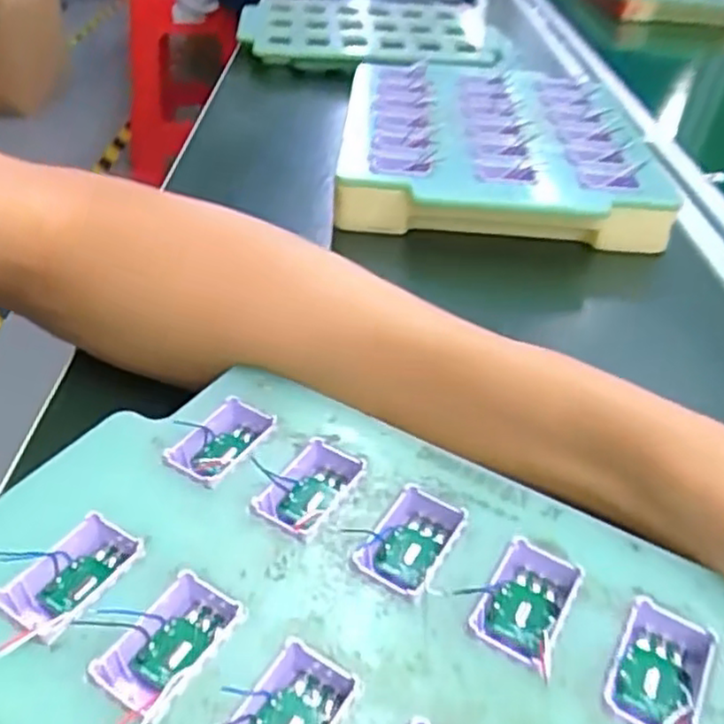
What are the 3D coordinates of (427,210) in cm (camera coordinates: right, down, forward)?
(3.4, -7.8, 35.6)

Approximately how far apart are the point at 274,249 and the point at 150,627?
0.437 ft

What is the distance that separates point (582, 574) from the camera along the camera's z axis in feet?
0.57

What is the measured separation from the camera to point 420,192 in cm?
34.5

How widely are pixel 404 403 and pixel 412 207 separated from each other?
161 mm

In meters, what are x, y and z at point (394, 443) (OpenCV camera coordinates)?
(0.010, 0.025, 0.208)

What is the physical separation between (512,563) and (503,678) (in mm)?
36

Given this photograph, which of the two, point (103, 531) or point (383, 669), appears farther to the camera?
point (103, 531)

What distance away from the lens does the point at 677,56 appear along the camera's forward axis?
90.0cm

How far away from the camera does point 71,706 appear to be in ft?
0.47

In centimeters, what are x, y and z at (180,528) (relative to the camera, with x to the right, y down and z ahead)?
(-4.8, 4.4, 18.2)

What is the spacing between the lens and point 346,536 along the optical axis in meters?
0.18

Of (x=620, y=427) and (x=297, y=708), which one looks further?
(x=620, y=427)

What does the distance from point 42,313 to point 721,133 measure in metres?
1.19

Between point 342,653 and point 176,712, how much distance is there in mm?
37

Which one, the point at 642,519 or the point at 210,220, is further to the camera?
the point at 210,220

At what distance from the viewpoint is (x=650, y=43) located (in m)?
0.88

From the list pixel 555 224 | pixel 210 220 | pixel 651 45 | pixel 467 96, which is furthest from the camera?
pixel 651 45

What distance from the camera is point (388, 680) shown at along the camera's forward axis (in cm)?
15.3

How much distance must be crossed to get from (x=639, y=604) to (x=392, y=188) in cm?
24.2

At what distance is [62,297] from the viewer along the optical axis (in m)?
0.25

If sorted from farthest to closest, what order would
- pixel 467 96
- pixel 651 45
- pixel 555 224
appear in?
pixel 651 45 > pixel 467 96 > pixel 555 224

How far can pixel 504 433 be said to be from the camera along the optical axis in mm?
208
